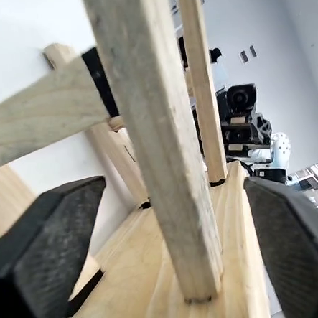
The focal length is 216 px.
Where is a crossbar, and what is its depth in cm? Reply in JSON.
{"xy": [20, 124], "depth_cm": 9.9}
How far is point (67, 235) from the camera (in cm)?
6.9
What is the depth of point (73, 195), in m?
0.074
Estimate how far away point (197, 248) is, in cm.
7.9
